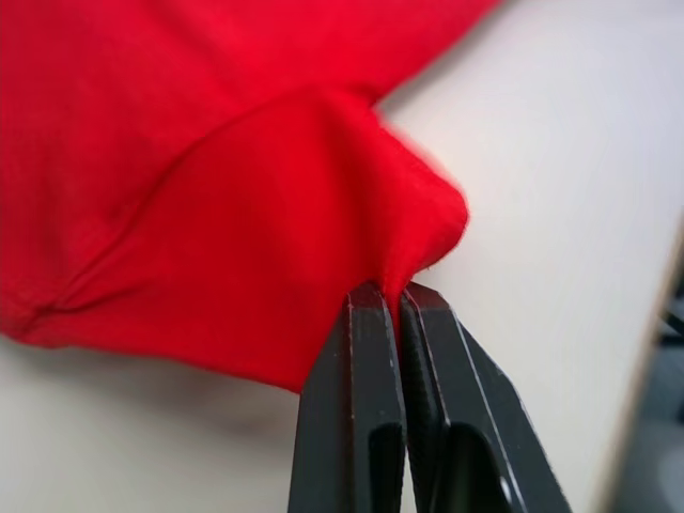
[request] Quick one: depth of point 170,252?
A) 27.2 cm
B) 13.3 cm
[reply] B
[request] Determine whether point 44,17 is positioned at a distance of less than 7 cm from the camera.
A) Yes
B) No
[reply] B
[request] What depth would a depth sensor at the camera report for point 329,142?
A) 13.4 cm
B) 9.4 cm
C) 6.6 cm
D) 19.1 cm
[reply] A
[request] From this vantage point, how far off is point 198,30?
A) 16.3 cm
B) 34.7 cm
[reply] A
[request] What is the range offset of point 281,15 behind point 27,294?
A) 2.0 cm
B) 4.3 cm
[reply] B
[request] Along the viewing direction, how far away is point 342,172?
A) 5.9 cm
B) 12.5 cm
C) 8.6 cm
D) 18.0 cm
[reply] B
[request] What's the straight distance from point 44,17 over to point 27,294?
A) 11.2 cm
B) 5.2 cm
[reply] A
